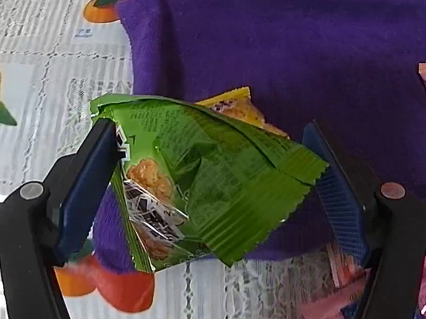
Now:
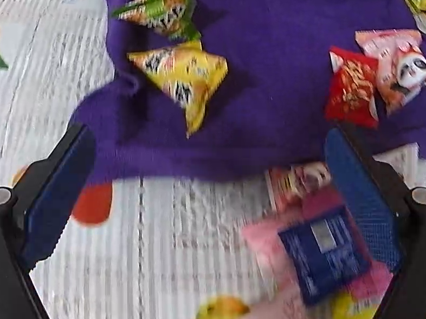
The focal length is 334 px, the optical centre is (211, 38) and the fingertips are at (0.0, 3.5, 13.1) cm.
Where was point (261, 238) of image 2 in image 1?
[322, 314]
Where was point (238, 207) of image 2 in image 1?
[297, 284]
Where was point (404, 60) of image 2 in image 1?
out of view
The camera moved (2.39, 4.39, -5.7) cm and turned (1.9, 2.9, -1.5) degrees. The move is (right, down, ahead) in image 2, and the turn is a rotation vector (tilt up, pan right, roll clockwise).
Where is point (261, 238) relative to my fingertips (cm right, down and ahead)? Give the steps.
Match in image 1: (322, 314)
Lens distortion: too large to triangulate
Depth by eye ~ 20.2 cm
Right of the camera ~ 3.5 cm
Down from the camera ~ 13.9 cm
Offset = (right, down, depth) - fingertips = (3.5, 13.9, 20.2) - (0.0, 3.5, 13.1) = (3.5, 10.4, 7.1) cm
Between the fingers? no
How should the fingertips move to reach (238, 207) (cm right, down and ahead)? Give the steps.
Match in image 1: (297, 284)
Lens distortion: too large to triangulate
Depth by eye ~ 23.1 cm
Right of the camera ~ 2.1 cm
Down from the camera ~ 12.9 cm
Offset = (right, down, depth) - fingertips = (2.1, 12.9, 23.1) - (0.0, 3.5, 13.1) = (2.1, 9.4, 10.0) cm
Between the fingers? no
